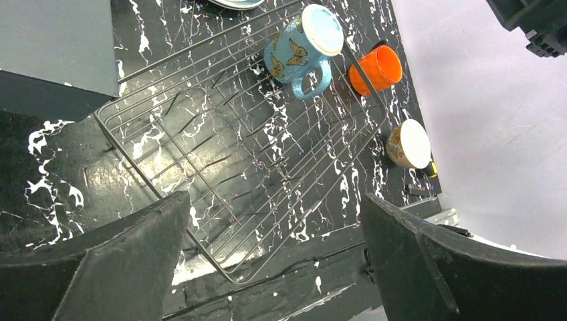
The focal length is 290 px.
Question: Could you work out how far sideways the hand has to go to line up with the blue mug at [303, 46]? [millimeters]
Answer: 40 mm to the right

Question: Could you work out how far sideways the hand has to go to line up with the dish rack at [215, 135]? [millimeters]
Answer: 96 mm to the left

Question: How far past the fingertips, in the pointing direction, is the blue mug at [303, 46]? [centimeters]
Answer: ~32.6 cm

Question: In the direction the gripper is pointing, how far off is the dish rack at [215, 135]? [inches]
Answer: ~9.5 in

